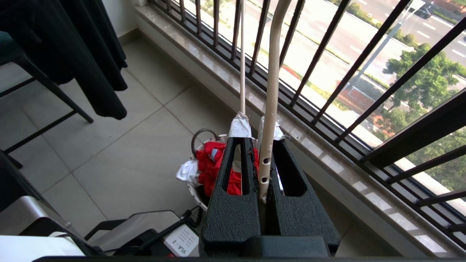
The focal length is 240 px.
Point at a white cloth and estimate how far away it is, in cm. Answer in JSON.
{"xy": [186, 174], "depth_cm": 88.9}
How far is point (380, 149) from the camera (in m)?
0.881
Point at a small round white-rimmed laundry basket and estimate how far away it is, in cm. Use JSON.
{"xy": [220, 138], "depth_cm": 98.7}
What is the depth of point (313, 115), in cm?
105.3
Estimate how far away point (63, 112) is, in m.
1.346
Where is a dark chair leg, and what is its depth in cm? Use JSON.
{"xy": [20, 62], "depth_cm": 94.3}
